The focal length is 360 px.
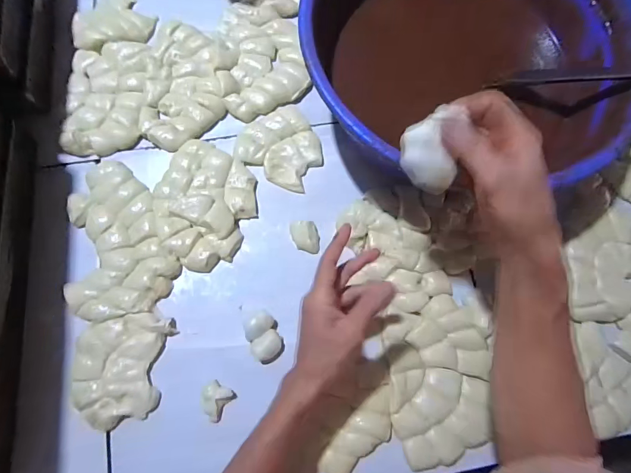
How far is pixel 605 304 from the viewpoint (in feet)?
1.63

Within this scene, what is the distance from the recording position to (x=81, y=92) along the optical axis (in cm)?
52.5

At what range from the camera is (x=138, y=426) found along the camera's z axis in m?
0.44

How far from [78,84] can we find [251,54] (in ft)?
0.85

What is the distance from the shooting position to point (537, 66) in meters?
0.57

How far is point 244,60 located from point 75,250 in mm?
368

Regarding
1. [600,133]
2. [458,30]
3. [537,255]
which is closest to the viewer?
[537,255]

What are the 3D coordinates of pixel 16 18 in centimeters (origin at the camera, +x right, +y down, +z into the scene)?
(-39.8, -29.0, 47.1)

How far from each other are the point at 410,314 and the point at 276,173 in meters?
0.27

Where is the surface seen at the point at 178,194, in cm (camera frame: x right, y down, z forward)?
(-18.9, -5.8, 49.1)

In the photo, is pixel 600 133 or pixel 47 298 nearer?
pixel 600 133

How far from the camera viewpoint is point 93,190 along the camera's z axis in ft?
1.63

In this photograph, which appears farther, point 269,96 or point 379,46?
point 379,46

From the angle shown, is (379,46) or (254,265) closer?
(254,265)

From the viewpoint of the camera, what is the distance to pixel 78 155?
1.682 ft

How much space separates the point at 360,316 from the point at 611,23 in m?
0.50

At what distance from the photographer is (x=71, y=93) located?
52.2 centimetres

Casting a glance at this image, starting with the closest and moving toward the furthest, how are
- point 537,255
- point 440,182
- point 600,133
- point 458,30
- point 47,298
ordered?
point 537,255, point 440,182, point 600,133, point 47,298, point 458,30

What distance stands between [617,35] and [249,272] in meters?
0.56

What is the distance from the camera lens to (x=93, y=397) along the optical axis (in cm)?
42.7

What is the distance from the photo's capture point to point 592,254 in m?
0.52

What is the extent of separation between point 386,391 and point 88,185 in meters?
0.49

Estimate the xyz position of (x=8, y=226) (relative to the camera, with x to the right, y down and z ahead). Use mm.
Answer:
(-383, -13, 441)
